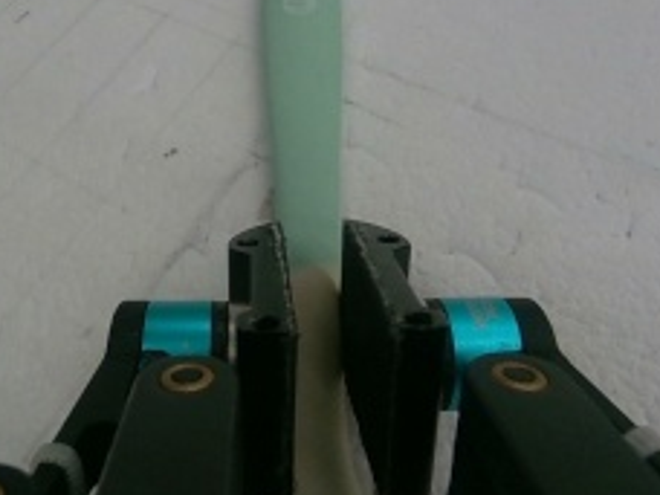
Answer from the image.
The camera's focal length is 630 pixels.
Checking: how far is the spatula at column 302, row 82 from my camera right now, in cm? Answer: 13.7 cm
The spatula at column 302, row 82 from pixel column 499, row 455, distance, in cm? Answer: 9.5 cm
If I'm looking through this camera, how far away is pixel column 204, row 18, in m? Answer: 0.149 m
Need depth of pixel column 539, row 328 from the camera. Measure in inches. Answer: 3.3 in
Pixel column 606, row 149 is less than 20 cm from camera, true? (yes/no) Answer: Yes
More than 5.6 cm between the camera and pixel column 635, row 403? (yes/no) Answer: Yes
